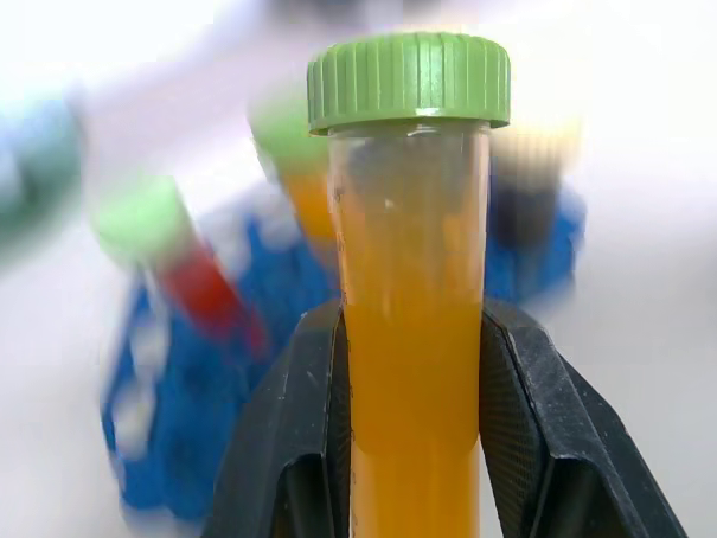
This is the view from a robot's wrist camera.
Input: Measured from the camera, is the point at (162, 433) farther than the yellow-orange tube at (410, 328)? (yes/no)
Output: yes
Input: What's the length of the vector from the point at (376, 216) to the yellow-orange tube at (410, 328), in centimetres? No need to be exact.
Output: 2 centimetres
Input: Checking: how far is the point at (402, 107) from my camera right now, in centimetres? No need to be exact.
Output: 7 centimetres
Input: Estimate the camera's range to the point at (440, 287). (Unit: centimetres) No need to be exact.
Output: 8 centimetres
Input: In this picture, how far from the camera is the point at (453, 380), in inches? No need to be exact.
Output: 3 inches
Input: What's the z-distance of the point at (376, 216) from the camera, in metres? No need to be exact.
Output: 0.08 metres
